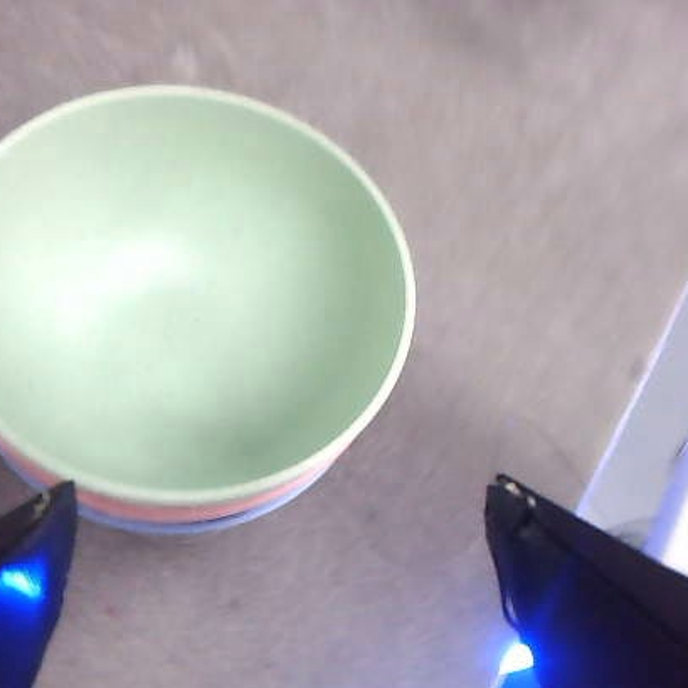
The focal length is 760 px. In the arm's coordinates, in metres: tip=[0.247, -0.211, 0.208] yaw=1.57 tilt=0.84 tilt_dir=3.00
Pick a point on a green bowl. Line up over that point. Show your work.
Green bowl: at (174, 290)
Where the gripper would land: (209, 639)
Error right in the image ≈ -0.023 m
Error up in the image ≈ 0.147 m
Image right, in the arm's axes = (cos(yaw), sin(yaw)) = (cos(1.57), sin(1.57)) = (0.001, 1.000)
Image up, in the arm's axes = (-sin(yaw), cos(yaw)) = (-1.000, 0.001)
Move = error right * image right + error up * image up = -0.023 * (0.001, 1.000) + 0.147 * (-1.000, 0.001) = (-0.147, -0.023) m
Target = tip + move = (0.247, -0.211) + (-0.147, -0.023) = (0.100, -0.234) m
Distance to move = sqrt((-0.147)^2 + (-0.023)^2) = 0.149 m
Already lined up (within 0.02 m)? 0.149 >= 0.02, so no
